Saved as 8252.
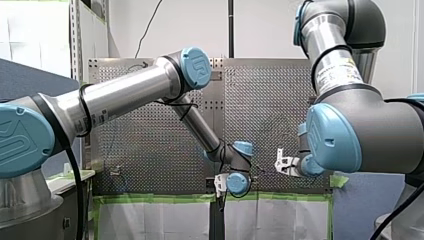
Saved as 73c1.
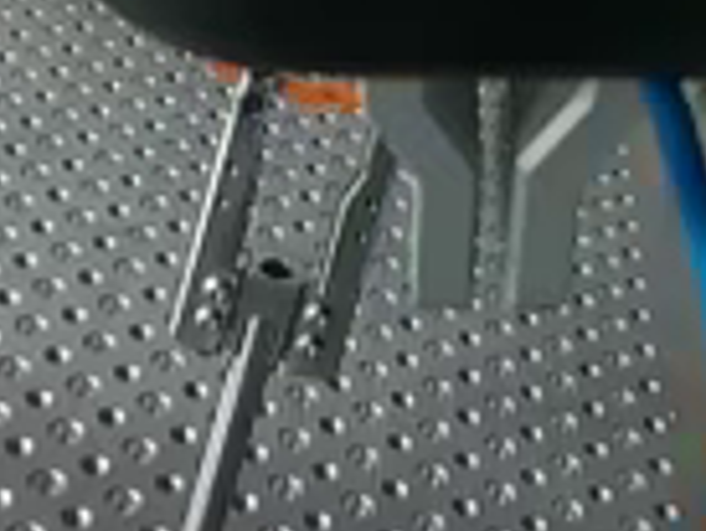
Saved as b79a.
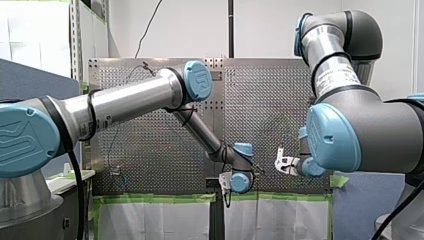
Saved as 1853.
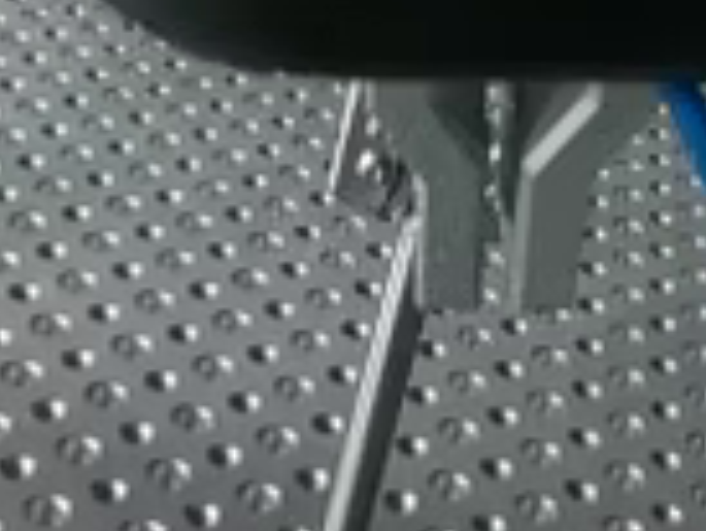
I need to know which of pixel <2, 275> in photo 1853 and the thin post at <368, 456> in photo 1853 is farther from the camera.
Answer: pixel <2, 275> in photo 1853
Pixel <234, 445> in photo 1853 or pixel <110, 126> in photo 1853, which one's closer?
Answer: pixel <234, 445> in photo 1853
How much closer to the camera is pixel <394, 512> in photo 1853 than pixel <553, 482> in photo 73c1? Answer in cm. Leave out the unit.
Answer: 11.1
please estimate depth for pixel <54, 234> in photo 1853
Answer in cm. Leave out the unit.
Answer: 40.5
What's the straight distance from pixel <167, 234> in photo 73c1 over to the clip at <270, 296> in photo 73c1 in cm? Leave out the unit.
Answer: 22.2
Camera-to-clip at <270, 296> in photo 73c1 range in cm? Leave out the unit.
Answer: 29.0
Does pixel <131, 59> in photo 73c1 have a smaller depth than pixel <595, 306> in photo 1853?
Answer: no
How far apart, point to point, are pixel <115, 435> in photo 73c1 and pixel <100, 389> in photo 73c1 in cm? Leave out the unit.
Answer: 2.0
